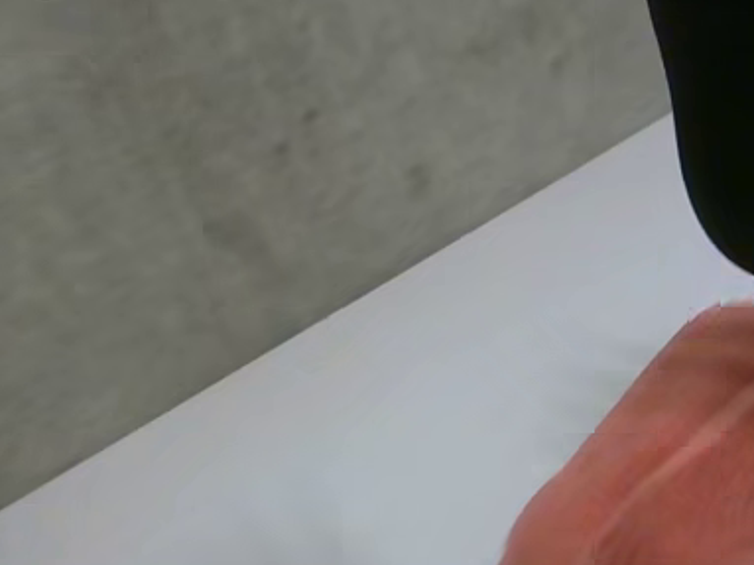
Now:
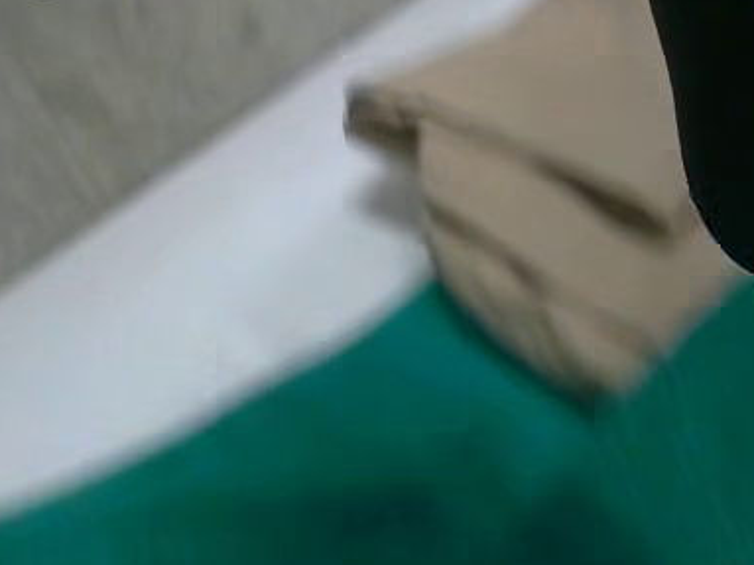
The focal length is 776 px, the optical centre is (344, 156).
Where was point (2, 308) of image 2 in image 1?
[143, 444]
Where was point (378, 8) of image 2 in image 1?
[552, 167]
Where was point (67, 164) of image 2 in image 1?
[225, 300]
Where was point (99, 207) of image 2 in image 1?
[249, 348]
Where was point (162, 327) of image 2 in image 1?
[308, 506]
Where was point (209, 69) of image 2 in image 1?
[374, 217]
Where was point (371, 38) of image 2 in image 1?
[543, 198]
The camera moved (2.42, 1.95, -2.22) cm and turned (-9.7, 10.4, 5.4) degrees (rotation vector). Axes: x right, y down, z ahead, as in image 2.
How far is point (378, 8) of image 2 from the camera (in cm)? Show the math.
Same point in image 1: (552, 167)
Lens distortion: small
With the camera's turn undone = (552, 167) rotated by (9.7, -10.4, -5.4) degrees = (402, 23)
Parallax in x = 402 - 378 = 24 px
Pixels from centre = 402 - 344 = 58 px
Depth = (focal length * move right - pixels from centre * move ahead) / parallax = (776 * 2.42 - 58 * (-2.22)) / 24 = (1877.92 - (-128.76)) / 24 = 2006.68 / 24 = 83.6 cm
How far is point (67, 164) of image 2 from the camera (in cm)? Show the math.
Same point in image 1: (225, 300)
Lens distortion: small
With the camera's turn undone = (225, 300) rotated by (9.7, -10.4, -5.4) degrees = (87, 188)
Parallax in y = 188 - 164 = 24 px
Pixels from centre = 188 - 156 = 32 px
Depth = (focal length * move down - pixels from centre * move ahead) / parallax = (776 * 1.95 - 32 * (-2.22)) / 24 = (1513.2 - (-71.04)) / 24 = 1584.24 / 24 = 66.0 cm
